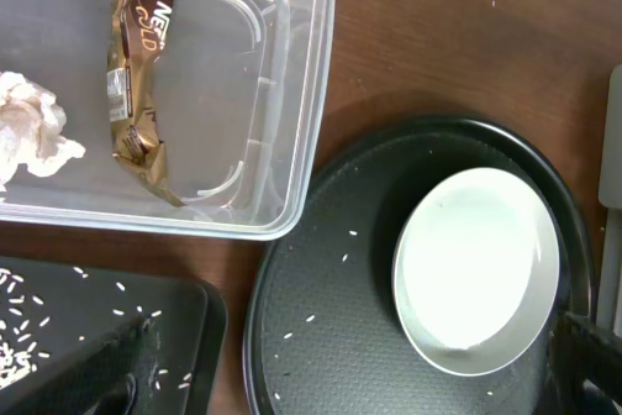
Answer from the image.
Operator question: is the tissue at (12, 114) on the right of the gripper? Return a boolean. false
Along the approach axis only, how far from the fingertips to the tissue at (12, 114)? about 13.4 centimetres
